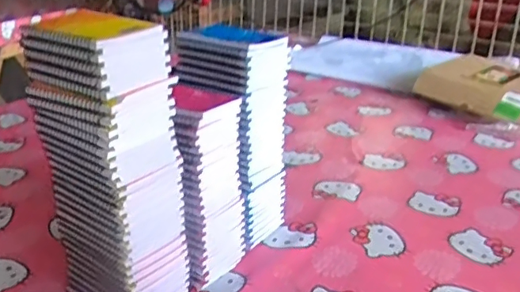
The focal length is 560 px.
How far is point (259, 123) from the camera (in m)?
0.741
